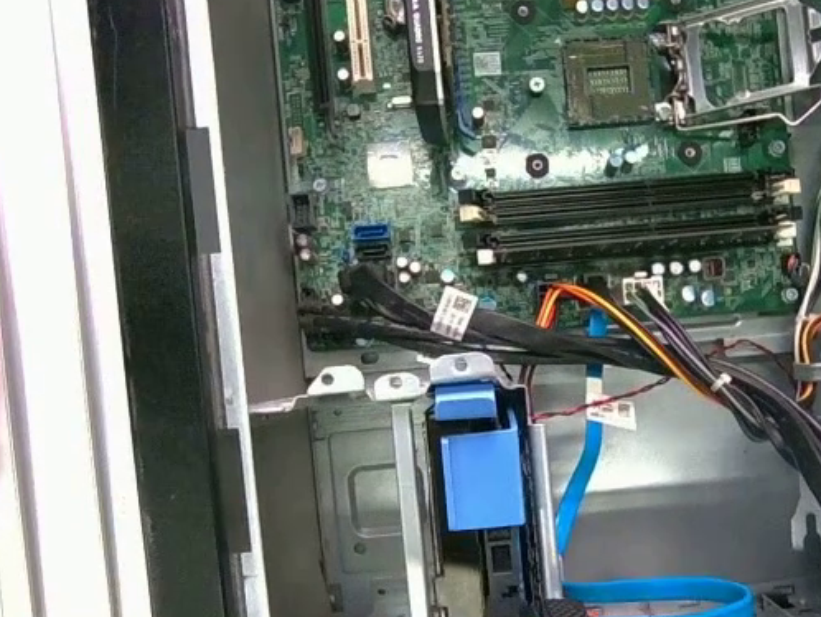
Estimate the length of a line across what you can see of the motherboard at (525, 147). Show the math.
Actual size ≈ 24.3 cm
Edges: (286, 147), (788, 147)
Apparent size = 788 − 286 = 502 px
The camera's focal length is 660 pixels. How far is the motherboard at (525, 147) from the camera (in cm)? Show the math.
Depth = focal length × actual size / apparent size = 660 × 24.3 / 502 = 31.9 cm
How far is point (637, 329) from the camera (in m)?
0.267
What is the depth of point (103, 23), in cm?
15.6
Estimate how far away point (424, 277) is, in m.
0.314
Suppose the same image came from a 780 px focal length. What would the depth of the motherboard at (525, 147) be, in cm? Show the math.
Depth = focal length × actual size / apparent size = 780 × 24.3 / 502 = 37.8 cm
